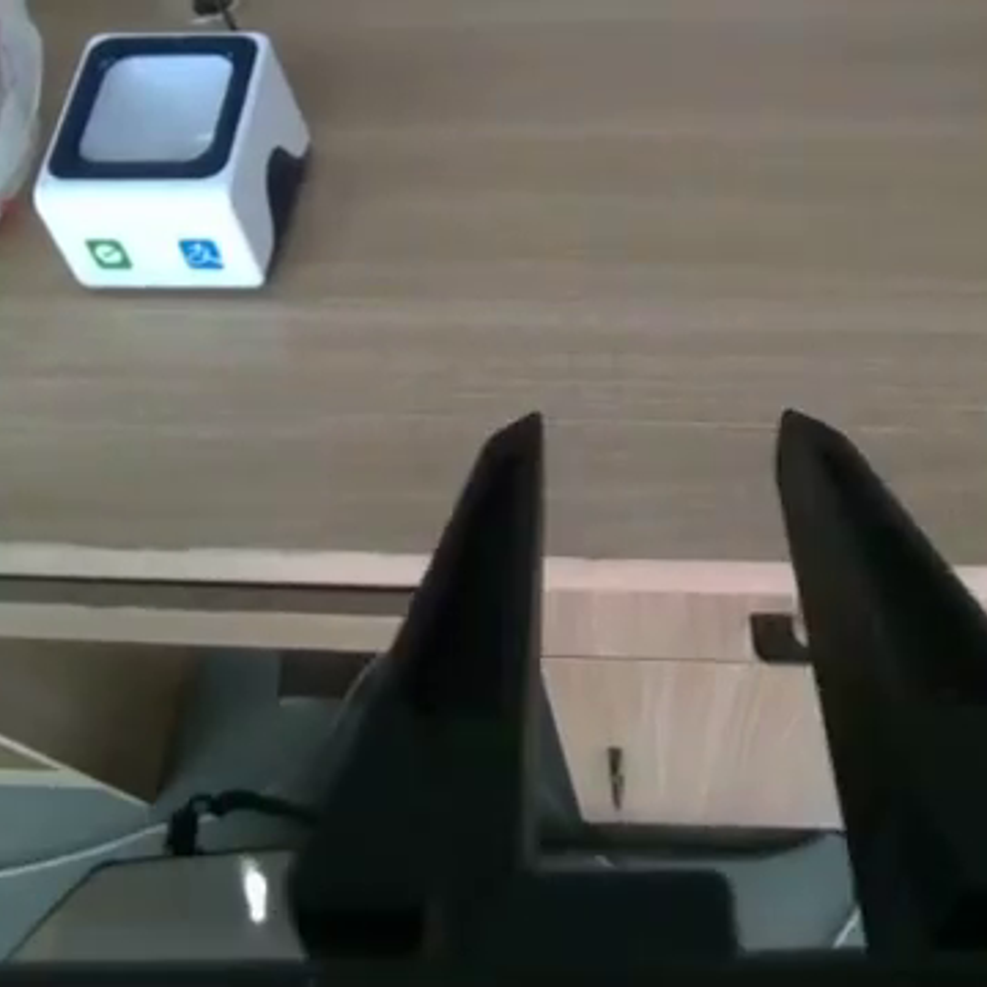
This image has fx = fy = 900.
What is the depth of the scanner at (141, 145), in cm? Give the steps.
True size ≈ 12.2 cm
Opposite edges: (47, 145), (308, 145)
Apparent size = 308 − 47 = 261 px
Distance = focal length × true size / apparent size = 900 × 12.2 / 261 = 42.1 cm
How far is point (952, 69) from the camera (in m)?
0.531
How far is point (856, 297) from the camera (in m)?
0.433
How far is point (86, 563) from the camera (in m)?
0.378
